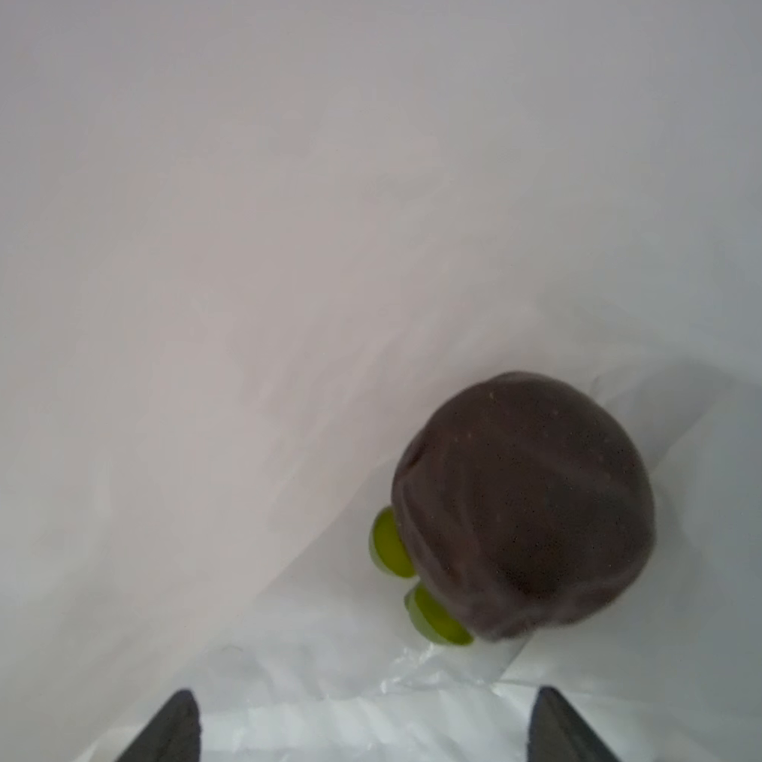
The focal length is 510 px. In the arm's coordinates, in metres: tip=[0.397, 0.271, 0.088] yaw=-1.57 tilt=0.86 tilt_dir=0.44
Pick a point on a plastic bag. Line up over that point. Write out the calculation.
Plastic bag: pixel (44, 293)
Going straight down, the gripper lands at: (460, 664)
Error right in the image ≈ -0.224 m
Error up in the image ≈ 0.171 m
Image right, in the arm's axes = (cos(yaw), sin(yaw)) = (cos(-1.57), sin(-1.57)) = (0.001, -1.000)
Image up, in the arm's axes = (-sin(yaw), cos(yaw)) = (1.000, 0.001)
Move = error right × image right + error up × image up = -0.224 × (0.001, -1.000) + 0.171 × (1.000, 0.001) = (0.171, 0.224) m
New position = tip + move = (0.397, 0.271) + (0.171, 0.224) = (0.568, 0.495) m
Length of the move = √(0.171² + 0.224²) = 0.282 m
Already lined up (within 0.02 m)? 0.282 ≥ 0.02, so no
